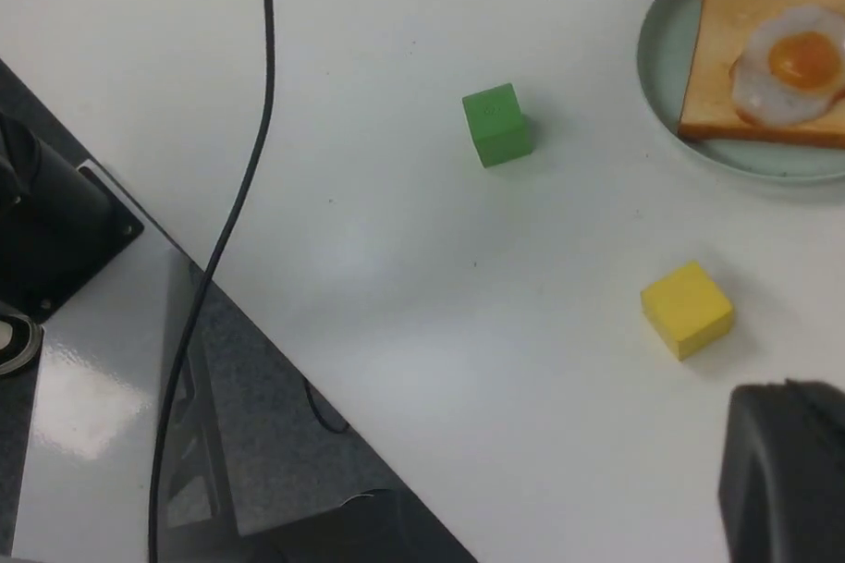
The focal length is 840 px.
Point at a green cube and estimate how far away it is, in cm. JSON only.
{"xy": [500, 134], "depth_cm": 52.9}
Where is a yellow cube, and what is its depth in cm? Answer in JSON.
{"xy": [685, 302], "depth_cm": 45.3}
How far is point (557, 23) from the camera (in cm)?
60.2
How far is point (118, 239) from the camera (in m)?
0.599
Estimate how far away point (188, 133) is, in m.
0.647
